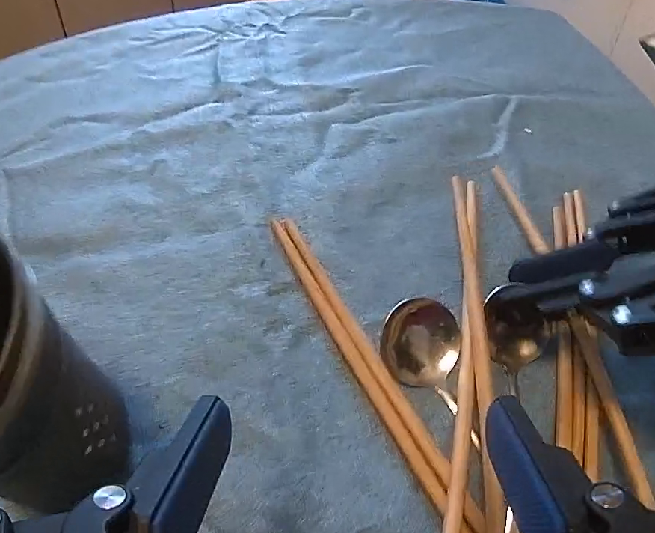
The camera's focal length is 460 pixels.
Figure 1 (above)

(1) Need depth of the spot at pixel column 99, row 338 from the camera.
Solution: 21.1 cm.
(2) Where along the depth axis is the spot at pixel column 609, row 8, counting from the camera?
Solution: 48.5 cm.
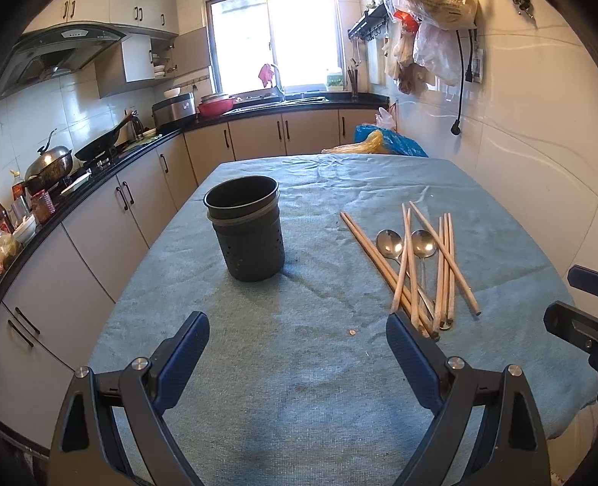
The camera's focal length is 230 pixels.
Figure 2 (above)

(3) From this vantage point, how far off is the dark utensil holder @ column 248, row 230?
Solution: 22.5 cm.
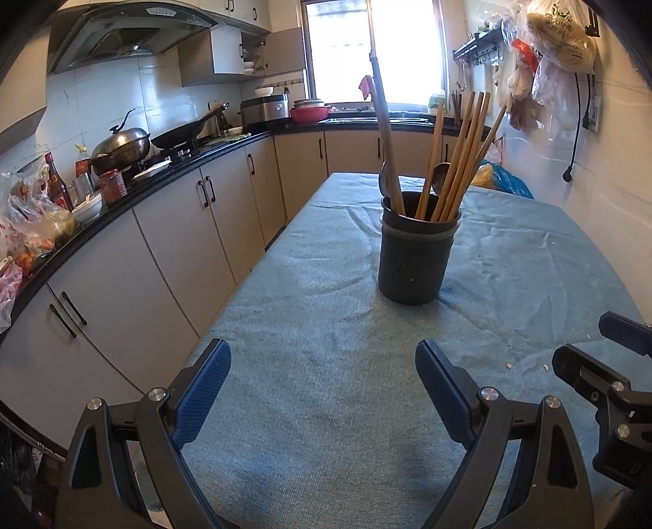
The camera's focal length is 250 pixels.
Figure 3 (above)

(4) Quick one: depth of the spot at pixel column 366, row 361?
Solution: 20.9 cm.
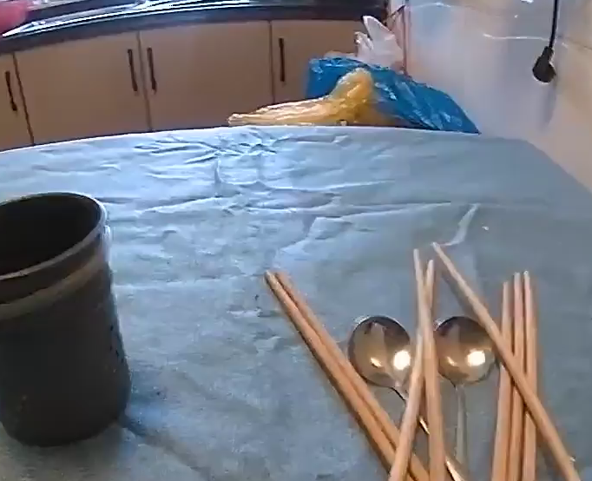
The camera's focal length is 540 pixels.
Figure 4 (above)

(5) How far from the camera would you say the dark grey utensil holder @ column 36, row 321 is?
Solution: 19.0 cm.
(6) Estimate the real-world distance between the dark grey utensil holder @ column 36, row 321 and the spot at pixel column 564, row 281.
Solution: 37.3 cm.
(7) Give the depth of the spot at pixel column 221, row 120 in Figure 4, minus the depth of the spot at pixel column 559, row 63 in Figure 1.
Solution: 117.4 cm.
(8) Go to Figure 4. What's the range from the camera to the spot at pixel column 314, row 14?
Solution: 144.5 cm.
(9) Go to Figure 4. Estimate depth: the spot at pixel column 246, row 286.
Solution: 35.1 cm.
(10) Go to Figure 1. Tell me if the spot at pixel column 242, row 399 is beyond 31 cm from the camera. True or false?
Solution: False.
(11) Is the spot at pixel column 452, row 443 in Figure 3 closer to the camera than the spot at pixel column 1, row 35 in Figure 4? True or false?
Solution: True.
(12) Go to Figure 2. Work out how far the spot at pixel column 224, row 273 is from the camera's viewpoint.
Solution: 28.4 cm.
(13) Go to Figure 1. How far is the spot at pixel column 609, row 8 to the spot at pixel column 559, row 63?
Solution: 24.9 cm.
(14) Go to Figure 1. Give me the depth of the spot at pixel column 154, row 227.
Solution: 25.3 cm.
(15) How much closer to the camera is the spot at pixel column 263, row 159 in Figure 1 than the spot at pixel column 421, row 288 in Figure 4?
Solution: 7.2 cm.
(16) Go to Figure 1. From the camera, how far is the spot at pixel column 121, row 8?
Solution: 115.7 cm.
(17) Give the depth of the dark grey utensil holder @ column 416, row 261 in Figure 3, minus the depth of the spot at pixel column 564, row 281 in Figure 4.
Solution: -16.4 cm.
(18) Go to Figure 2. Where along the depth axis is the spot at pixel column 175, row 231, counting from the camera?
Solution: 37.4 cm.
